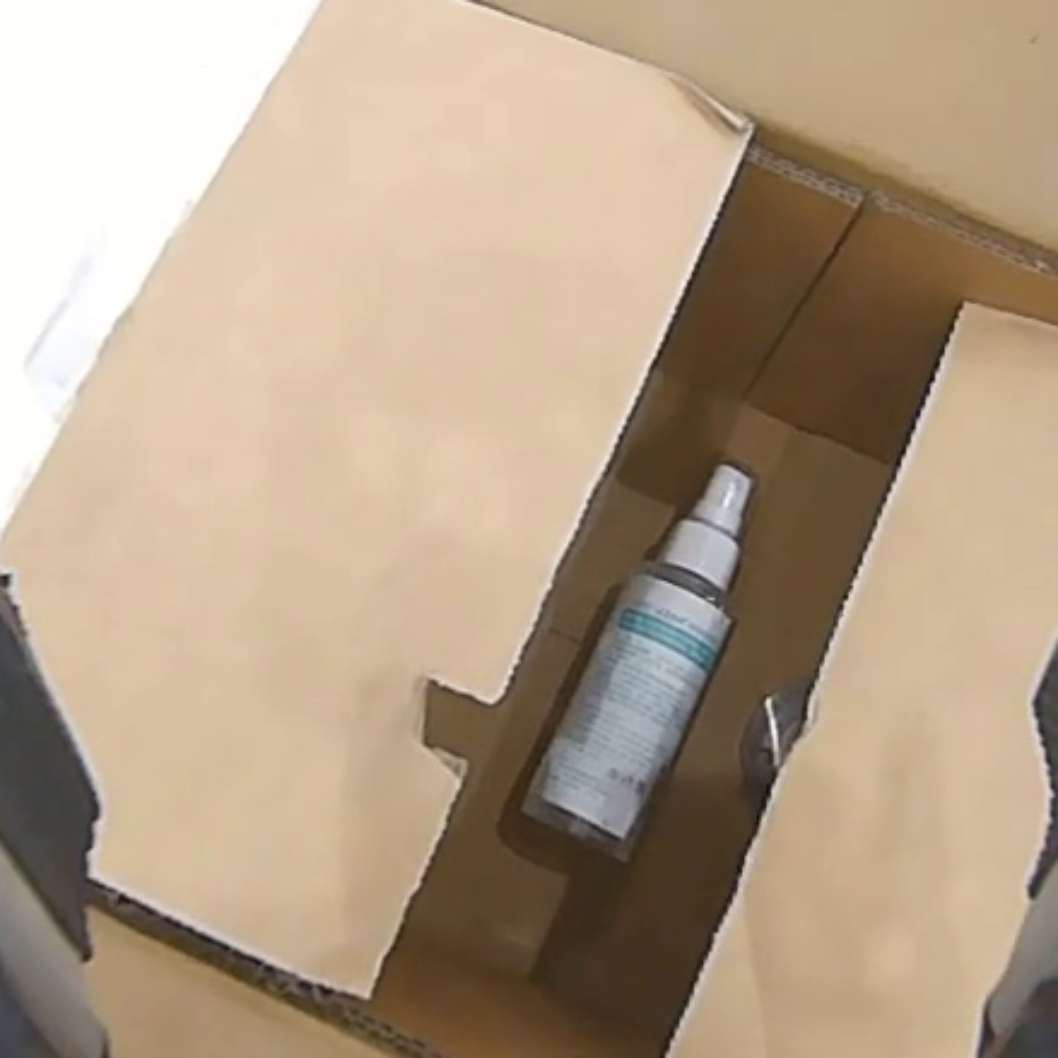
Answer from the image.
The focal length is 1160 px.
How long is the spray bottle located at (637, 673), as best you can tell? Answer in cm. Just the number. -> 13.5
Find the true width of the spray bottle located at (637, 673). Answer in cm. Just the number. -> 3.8
How far is the spray bottle located at (637, 673) from where the picture was taken? Answer in cm. Just the number. -> 37.2
